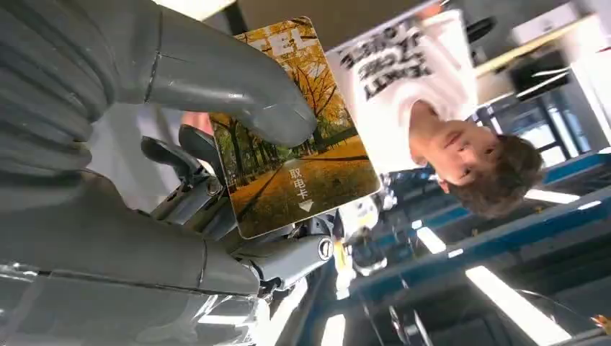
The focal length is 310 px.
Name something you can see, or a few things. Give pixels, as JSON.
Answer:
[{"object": "card", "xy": [295, 159]}]

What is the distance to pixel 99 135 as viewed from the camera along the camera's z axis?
118.6 centimetres
